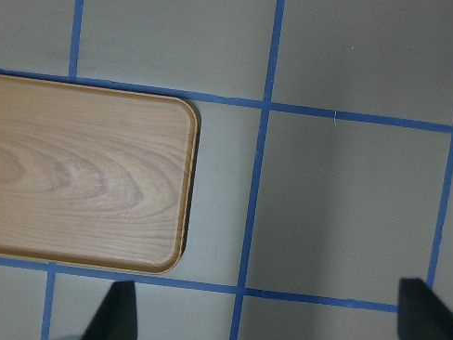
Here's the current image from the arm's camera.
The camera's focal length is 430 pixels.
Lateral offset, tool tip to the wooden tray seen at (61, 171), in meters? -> left 0.224
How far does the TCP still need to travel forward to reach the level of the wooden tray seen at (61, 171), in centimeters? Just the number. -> 37.6
